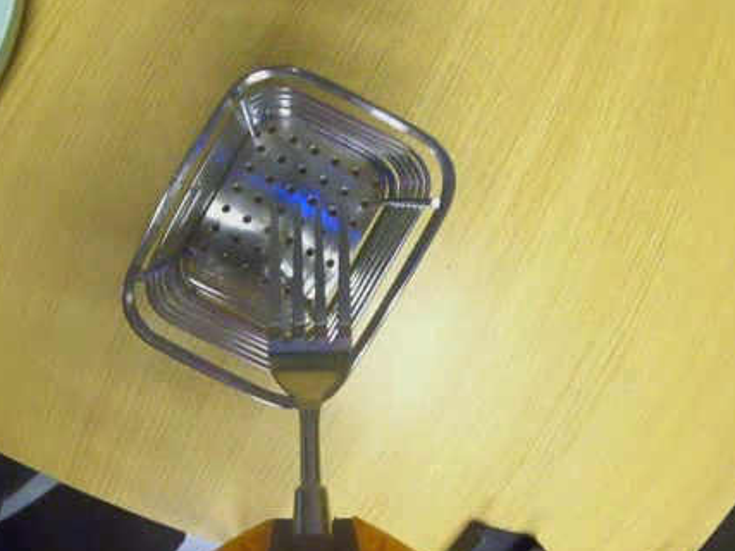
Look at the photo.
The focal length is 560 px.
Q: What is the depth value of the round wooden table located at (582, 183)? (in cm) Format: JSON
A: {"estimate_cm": 26.8}
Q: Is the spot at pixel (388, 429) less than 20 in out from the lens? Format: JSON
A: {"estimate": true}
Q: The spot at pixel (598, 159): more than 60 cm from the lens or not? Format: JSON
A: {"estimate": false}
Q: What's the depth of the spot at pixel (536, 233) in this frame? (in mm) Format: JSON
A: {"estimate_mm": 267}
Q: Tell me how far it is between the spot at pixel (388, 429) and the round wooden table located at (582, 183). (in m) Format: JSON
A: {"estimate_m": 0.171}
